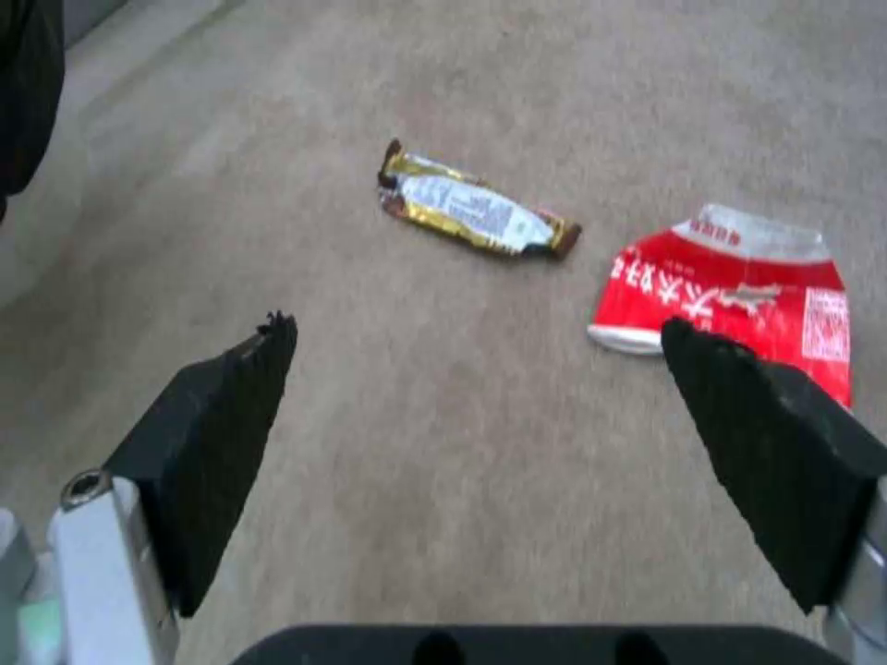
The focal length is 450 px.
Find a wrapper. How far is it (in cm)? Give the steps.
Position in the image: (476, 211)
Edges: (378, 170), (564, 256)
Size in the image = sqrt((564 - 378)^2 + (256 - 170)^2) = 205 px
Real size ≈ 19.5 cm
Depth = focal length * real size / size in the image = 450 * 19.5 / 205 = 42.8 cm
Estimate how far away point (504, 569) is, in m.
0.263
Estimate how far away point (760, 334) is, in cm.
30.3
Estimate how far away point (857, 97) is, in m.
0.462
